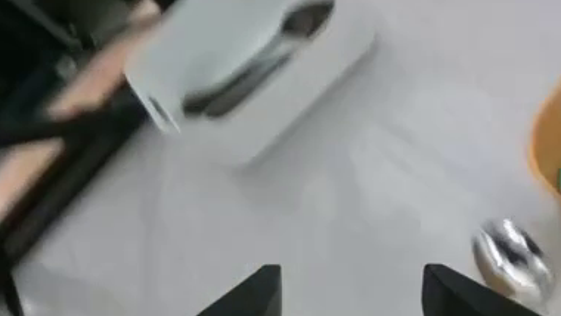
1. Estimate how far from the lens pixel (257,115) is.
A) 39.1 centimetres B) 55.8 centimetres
A)
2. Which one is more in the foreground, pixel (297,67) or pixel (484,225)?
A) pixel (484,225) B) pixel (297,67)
A)
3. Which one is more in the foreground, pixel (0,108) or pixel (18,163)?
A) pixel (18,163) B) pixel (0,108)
A)
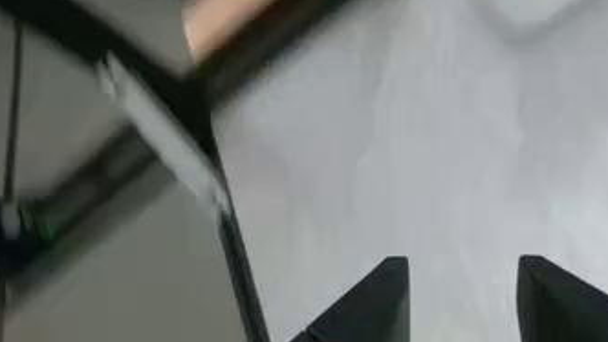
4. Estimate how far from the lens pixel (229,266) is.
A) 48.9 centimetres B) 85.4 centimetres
A)
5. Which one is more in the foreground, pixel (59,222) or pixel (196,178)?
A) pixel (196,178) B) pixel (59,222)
A)
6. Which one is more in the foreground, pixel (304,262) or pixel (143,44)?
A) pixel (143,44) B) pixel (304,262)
B)
